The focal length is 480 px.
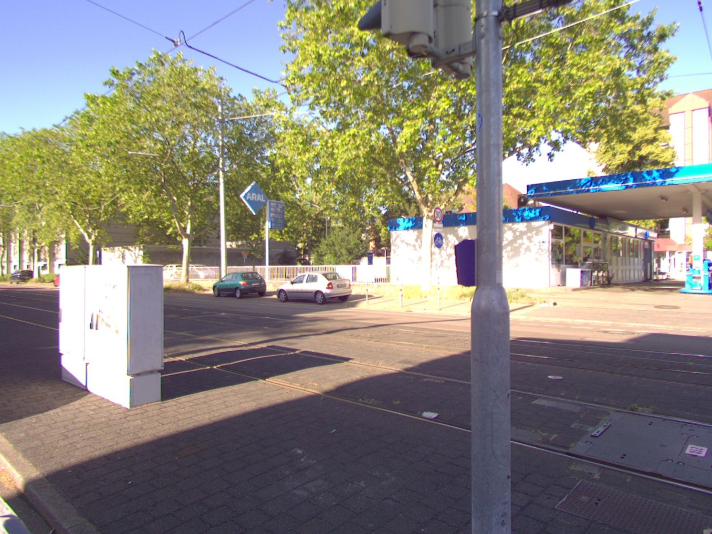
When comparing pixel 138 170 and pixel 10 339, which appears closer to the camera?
pixel 10 339

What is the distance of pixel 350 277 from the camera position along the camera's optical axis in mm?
25829

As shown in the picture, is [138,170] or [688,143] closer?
[138,170]

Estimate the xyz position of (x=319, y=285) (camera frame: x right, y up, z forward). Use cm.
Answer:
(-164, -81, 2128)

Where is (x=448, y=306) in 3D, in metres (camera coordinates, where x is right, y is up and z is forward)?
(3.64, -1.50, 18.69)

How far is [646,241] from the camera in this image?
39.3 m

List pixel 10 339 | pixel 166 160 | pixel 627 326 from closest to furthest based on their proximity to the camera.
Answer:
pixel 10 339 < pixel 627 326 < pixel 166 160

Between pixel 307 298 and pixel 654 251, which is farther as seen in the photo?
pixel 654 251

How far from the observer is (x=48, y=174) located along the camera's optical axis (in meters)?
39.6

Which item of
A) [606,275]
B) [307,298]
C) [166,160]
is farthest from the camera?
[166,160]

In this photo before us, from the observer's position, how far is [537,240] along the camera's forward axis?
75.3ft

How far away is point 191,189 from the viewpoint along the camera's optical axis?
33.2m

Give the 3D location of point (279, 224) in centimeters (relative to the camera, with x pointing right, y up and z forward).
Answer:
(-514, 282, 3235)

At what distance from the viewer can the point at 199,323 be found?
1224 cm

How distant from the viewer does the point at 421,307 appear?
18.6 m

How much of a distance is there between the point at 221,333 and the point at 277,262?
4582 centimetres

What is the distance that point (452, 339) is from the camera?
9.02 metres

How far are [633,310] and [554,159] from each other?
7810mm

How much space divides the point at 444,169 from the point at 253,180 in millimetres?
17680

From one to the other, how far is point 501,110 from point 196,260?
50.6 m

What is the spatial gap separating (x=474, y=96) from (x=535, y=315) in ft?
47.7

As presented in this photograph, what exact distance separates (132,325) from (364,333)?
571 centimetres

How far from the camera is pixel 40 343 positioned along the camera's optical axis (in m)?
9.19
